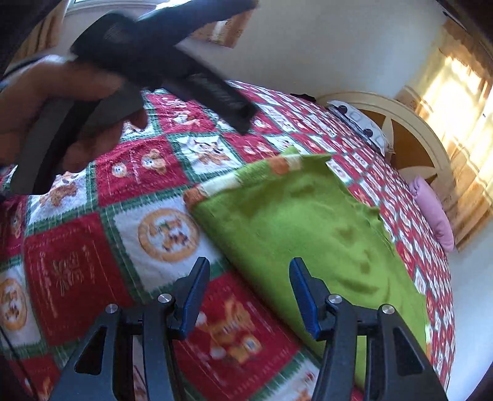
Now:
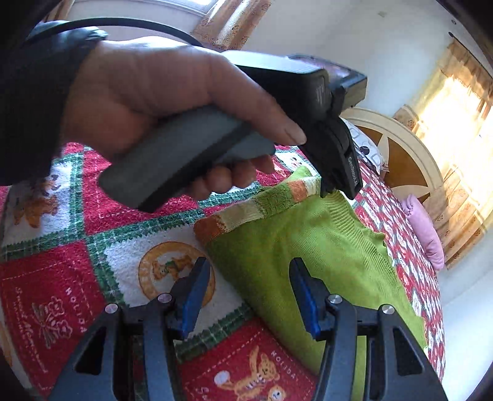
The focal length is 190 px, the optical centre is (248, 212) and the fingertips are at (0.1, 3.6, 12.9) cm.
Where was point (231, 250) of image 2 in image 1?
[213, 214]
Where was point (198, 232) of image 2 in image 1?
[186, 200]
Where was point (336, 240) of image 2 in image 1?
[322, 211]
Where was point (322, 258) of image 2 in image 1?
[306, 227]
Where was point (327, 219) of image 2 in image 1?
[312, 192]
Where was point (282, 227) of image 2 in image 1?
[261, 197]
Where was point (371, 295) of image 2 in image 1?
[359, 264]
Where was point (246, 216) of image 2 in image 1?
[226, 186]
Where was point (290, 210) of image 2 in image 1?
[270, 182]
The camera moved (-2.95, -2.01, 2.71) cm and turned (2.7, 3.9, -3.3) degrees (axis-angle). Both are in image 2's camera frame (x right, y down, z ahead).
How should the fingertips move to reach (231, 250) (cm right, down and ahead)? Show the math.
Same point in image 1: (213, 214)
Lens distortion: small
Corrected for the turn = (213, 214) rotated by (-2.7, -3.9, 3.3) degrees = (199, 221)
Disparity in x = 199 - 231 = -32 px
Pixels from centre = 199 - 248 = -49 px
Depth = (focal length * move right - pixels from centre * move ahead) / disparity = (190 * (-2.95) - (-49) * 2.71) / (-32) = (-560.5 - (-132.79)) / (-32) = -427.71 / (-32) = 13.4 cm
Right of the camera = (x - centre x) * depth / focal length = (231 - 248) * 13.4 / 190 = -1.2 cm
Down from the camera = (y - centre y) * depth / focal length = (250 - 212) * 13.4 / 190 = 2.7 cm
From the fingertips = (right, down, depth) - fingertips = (-1.2, 2.7, 13.4) - (0.1, 3.6, 12.9) = (-1.3, -0.9, 0.5) cm
Between the fingers? maybe
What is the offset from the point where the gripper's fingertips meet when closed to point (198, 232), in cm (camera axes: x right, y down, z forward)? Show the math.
Same point in image 1: (186, 200)
Lens distortion: small
Corrected for the turn = (186, 200) rotated by (-2.7, -3.9, 3.3) degrees = (172, 205)
Disparity in y = 205 - 232 = -27 px
Pixels from centre = 205 - 212 = -7 px
Depth = (focal length * move down - pixels from centre * move ahead) / disparity = (190 * (-2.01) - (-7) * 2.71) / (-27) = (-381.9 - (-18.97)) / (-27) = -362.93 / (-27) = 13.4 cm
Right of the camera = (x - centre x) * depth / focal length = (198 - 248) * 13.4 / 190 = -3.5 cm
Down from the camera = (y - centre y) * depth / focal length = (232 - 212) * 13.4 / 190 = 1.4 cm
From the fingertips = (right, down, depth) - fingertips = (-3.5, 1.4, 13.4) - (0.1, 3.6, 12.9) = (-3.6, -2.2, 0.5) cm
Between the fingers? no
